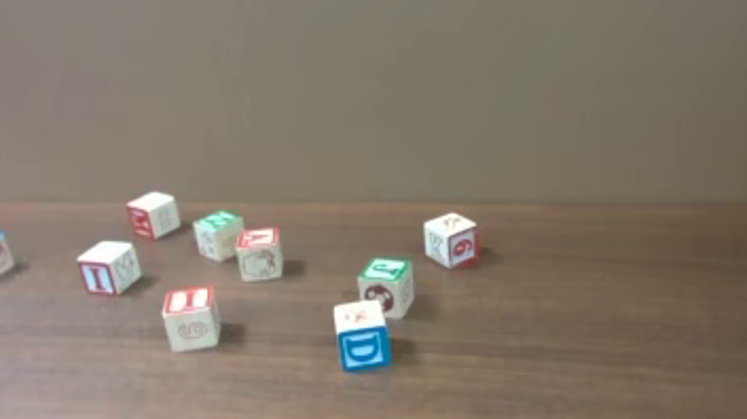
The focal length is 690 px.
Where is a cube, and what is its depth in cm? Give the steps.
Position in the image: (358, 318)
Endpoints: (356, 304), (368, 366)
Span in pixels = sqrt((368 - 356)^2 + (366 - 304)^2) = 63 px
Real span ≈ 3.9 cm
Distance = focal length * real span / span in pixels = 690 * 3.9 / 63 = 42.7 cm
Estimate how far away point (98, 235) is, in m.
0.63
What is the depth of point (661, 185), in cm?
60.8
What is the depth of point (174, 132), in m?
0.66
